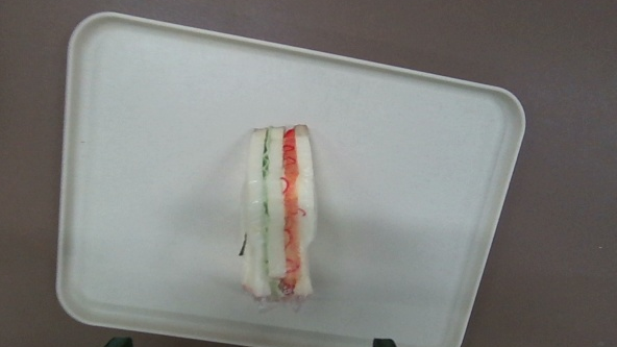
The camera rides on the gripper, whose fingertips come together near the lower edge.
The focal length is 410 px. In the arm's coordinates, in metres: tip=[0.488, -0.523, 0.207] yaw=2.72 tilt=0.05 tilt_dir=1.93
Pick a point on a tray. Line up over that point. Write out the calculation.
Tray: at (138, 116)
Going straight down, the gripper lands at: (262, 239)
Gap right in the image: about -0.101 m
Gap up in the image: about 0.097 m
Image right, in the arm's axes = (cos(yaw), sin(yaw)) = (cos(2.72), sin(2.72)) = (-0.912, 0.409)
Image up, in the arm's axes = (-sin(yaw), cos(yaw)) = (-0.409, -0.912)
Move = gap right * image right + gap up * image up = -0.101 * (-0.912, 0.409) + 0.097 * (-0.409, -0.912) = (0.052, -0.130) m
New position = tip + move = (0.488, -0.523) + (0.052, -0.130) = (0.540, -0.653) m
Distance to move = sqrt(0.052^2 + (-0.130)^2) = 0.140 m
Lined up before the move (within 0.02 m)? 0.140 >= 0.02, so no
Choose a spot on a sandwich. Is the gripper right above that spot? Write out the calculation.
Sandwich: at (281, 213)
Going straight down, the gripper lands at: (262, 239)
Gap right in the image: about 0.016 m
Gap up in the image: about 0.023 m
Image right, in the arm's axes = (cos(yaw), sin(yaw)) = (cos(2.72), sin(2.72)) = (-0.912, 0.409)
Image up, in the arm's axes = (-sin(yaw), cos(yaw)) = (-0.409, -0.912)
Move = gap right * image right + gap up * image up = 0.016 * (-0.912, 0.409) + 0.023 * (-0.409, -0.912) = (-0.024, -0.014) m
New position = tip + move = (0.488, -0.523) + (-0.024, -0.014) = (0.464, -0.537) m
Distance to move = sqrt((-0.024)^2 + (-0.014)^2) = 0.028 m
Lined up (within 0.02 m)? 0.028 >= 0.02, so no
